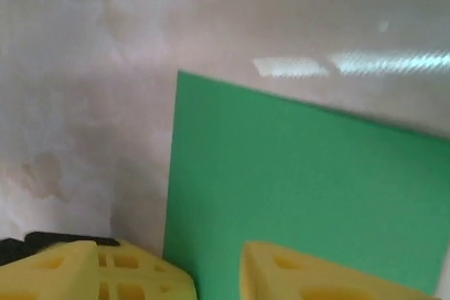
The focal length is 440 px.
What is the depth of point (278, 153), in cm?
13.7
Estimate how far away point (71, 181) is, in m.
0.213
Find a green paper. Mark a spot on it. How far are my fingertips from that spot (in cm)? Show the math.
Where the fingertips would meet: pixel (170, 261), depth ~ 9.3 cm
Green paper: pixel (345, 189), depth ~ 12.5 cm
Forward = object depth - fingertip depth = 12.5 - 9.3 = 3.2 cm
Right of the fingertips ~ 5.1 cm
Down from the fingertips ~ -0.9 cm
Straight-line distance = sqrt(forward**2 + right**2 + down**2) = sqrt(3.2**2 + 5.1**2 + (-0.9)**2) = 6.1 cm
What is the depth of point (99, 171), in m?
0.197
